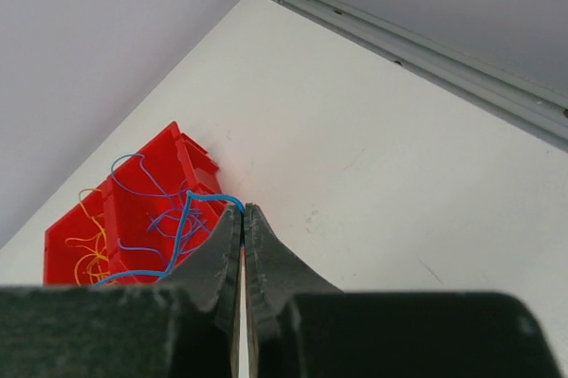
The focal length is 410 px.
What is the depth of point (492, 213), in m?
0.314
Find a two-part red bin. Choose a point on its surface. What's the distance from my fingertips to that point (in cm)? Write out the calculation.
Where the fingertips would meet: at (243, 215), depth: about 14.9 cm
Two-part red bin: at (123, 205), depth: about 49.8 cm
Ahead = object depth - fingertip depth = 49.8 - 14.9 = 34.9 cm
Right of the fingertips: about -14.9 cm
Down from the fingertips: about 2.9 cm
Straight-line distance = sqrt(ahead^2 + right^2 + down^2) = sqrt(34.9^2 + (-14.9)^2 + 2.9^2) = 38.1 cm
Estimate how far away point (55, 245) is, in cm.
53.5
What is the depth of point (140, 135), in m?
0.695
